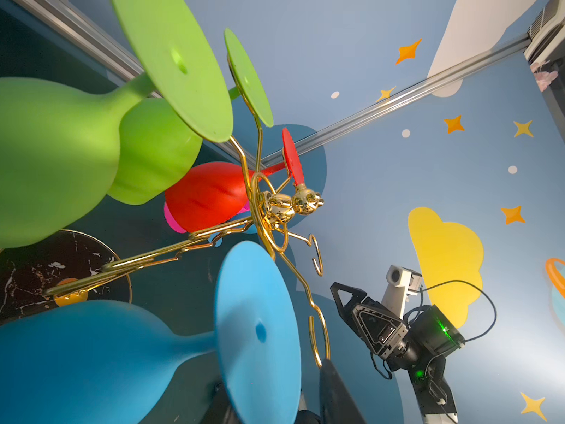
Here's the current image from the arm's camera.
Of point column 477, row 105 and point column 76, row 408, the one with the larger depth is point column 477, row 105.
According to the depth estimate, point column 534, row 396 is 0.607 m from the camera.
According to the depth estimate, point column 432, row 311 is 0.420 m from the camera.
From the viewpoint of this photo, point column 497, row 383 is 0.636 m away.
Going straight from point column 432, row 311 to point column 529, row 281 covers 0.472 m.
